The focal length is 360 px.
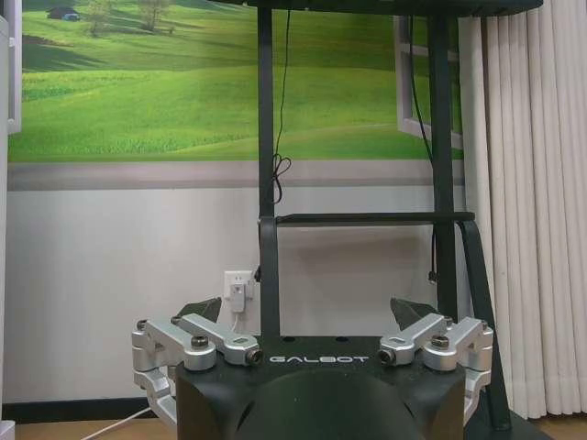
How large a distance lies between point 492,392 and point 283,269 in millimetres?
619

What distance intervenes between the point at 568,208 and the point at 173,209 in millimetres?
1166

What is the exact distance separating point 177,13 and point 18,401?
127.3 cm

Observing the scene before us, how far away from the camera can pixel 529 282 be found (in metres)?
1.008

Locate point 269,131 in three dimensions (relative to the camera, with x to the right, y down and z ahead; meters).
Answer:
(-0.054, -0.252, 0.982)

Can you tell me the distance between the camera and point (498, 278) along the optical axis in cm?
100.6

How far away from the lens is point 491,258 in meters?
1.015

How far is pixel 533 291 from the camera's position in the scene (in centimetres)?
100.9

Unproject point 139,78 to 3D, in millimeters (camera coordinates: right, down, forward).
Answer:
(-463, -452, 1105)

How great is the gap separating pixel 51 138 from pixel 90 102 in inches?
6.33

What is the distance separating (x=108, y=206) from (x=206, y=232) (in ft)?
1.009

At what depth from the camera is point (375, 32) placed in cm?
115.8

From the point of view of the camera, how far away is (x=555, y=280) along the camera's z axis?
1013 millimetres

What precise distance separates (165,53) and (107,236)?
0.598m

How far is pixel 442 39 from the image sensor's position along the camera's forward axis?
1.044 m

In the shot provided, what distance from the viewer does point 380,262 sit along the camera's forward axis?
113.7 centimetres

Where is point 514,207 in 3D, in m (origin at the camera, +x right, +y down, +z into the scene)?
(0.645, -0.045, 1.017)

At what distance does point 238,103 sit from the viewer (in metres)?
1.122
